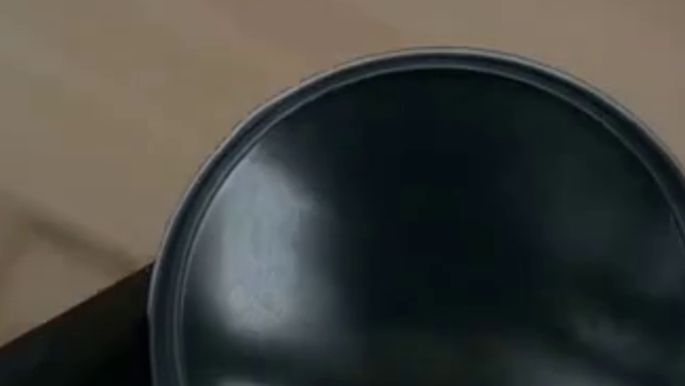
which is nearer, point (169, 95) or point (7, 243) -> The closer one is point (169, 95).
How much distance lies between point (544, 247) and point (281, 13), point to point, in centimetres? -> Around 21.7cm, point to point.
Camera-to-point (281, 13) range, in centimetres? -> It's 26.7cm away.
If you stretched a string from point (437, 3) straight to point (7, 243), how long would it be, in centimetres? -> I get 21.0cm.
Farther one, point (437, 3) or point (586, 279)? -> I'd go with point (437, 3).
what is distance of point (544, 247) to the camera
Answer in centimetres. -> Point (544, 247) sits about 6.8cm away.
